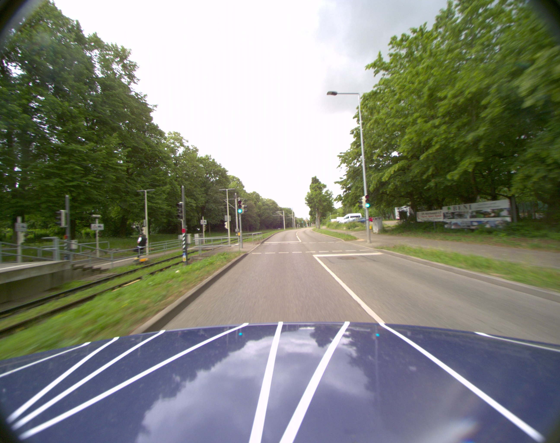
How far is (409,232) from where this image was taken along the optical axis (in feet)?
54.3

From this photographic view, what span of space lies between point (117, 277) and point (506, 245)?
17.7m

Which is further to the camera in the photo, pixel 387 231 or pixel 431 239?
pixel 387 231

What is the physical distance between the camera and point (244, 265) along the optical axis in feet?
26.5

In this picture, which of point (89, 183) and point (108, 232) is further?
point (108, 232)

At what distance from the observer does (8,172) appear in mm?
12616

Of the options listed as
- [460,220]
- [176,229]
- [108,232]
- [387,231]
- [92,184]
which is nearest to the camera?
[460,220]

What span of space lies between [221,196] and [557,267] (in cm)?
3891

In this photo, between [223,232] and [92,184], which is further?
[223,232]

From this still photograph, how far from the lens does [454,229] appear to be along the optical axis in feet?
42.3

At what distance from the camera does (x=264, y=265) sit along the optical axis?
806 cm

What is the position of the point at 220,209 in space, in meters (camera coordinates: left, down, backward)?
(11.99, -2.83, -38.66)

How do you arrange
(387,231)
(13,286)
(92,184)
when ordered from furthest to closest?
(387,231) > (92,184) > (13,286)

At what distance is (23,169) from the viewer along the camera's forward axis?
15.9m

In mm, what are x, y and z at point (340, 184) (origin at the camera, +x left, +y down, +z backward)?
(-6615, -4361, -21847)

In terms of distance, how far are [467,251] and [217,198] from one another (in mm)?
36836

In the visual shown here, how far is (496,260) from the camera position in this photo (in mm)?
6692

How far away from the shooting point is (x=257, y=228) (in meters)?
71.9

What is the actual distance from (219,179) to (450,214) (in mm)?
38844

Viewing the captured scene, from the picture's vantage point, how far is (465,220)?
39.6 feet

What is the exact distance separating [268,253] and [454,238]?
11.2 metres

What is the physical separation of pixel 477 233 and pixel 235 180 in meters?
65.8

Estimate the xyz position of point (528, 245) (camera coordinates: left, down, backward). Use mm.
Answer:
(-10479, 922, -8313)
